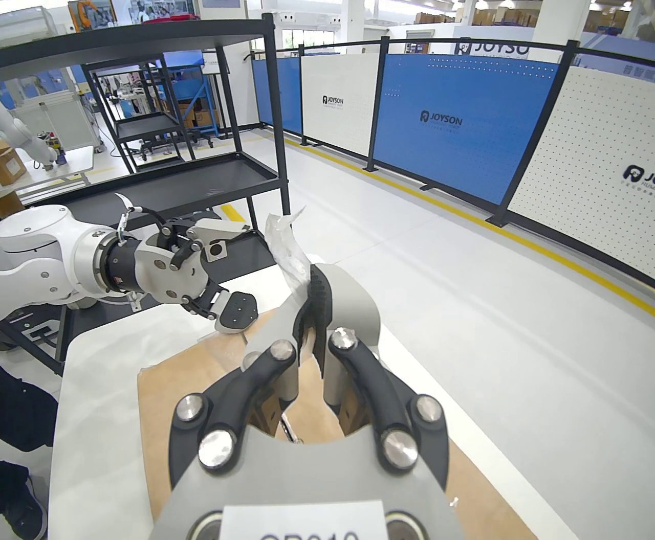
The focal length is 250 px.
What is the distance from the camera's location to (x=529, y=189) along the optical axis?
1649mm

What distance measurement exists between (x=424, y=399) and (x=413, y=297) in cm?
134.8

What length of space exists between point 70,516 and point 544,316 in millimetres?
1767

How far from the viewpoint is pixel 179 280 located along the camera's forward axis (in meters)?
0.258

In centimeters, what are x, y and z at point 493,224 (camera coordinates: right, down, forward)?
(138.9, -33.3, 188.6)

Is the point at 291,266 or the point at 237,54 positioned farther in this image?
the point at 237,54

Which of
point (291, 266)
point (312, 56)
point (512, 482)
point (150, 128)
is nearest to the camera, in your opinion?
point (291, 266)

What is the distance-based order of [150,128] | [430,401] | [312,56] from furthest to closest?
1. [312,56]
2. [150,128]
3. [430,401]

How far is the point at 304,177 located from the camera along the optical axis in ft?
8.263

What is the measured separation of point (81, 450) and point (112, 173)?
10.417 feet

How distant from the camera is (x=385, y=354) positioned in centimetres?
44.7

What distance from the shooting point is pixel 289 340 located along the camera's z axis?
8.9cm

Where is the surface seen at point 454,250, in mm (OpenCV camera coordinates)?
(919, -107, 1631)

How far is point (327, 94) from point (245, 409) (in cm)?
329.4

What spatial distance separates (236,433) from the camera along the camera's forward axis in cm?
6.0

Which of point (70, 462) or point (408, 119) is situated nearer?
point (70, 462)

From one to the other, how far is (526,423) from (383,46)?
8.855 feet

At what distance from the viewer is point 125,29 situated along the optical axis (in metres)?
0.390

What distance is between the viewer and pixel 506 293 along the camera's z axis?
4.389ft

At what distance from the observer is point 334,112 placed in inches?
107.52

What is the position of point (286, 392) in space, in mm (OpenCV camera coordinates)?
(-10, 43, 84)

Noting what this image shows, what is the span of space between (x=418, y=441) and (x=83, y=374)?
1.958 feet

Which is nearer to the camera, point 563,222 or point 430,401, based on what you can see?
point 430,401
